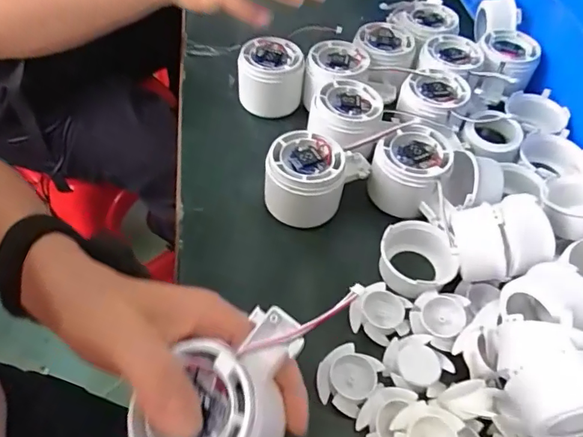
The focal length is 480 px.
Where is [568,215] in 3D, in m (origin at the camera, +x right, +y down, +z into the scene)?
(0.183, -0.002, 0.317)

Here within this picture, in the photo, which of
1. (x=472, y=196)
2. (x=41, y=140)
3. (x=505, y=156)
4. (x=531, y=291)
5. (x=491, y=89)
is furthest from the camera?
(x=41, y=140)

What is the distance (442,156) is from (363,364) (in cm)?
16.3

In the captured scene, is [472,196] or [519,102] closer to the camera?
[472,196]

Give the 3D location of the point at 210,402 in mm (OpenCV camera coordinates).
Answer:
(-34, 77, 201)

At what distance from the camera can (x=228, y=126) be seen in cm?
46.3

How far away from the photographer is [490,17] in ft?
1.635

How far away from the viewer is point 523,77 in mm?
440

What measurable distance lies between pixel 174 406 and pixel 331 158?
20.8 cm

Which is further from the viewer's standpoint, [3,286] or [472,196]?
[472,196]

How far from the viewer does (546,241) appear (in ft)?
0.962

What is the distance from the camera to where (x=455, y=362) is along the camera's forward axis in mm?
300

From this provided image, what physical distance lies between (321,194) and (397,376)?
0.421 feet

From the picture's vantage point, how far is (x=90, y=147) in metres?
0.749

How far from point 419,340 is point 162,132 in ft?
1.772

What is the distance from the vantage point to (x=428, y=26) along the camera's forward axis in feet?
1.515

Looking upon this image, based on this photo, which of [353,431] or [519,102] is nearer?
[353,431]

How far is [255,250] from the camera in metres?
0.435

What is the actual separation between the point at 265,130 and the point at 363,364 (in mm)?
235

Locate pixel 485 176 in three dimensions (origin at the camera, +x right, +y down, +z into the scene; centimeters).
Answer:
(14.7, -3.2, 36.3)

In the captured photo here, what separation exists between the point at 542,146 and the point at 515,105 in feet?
0.177

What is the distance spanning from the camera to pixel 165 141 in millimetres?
732

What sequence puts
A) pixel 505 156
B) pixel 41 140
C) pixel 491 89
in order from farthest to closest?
pixel 41 140 → pixel 491 89 → pixel 505 156
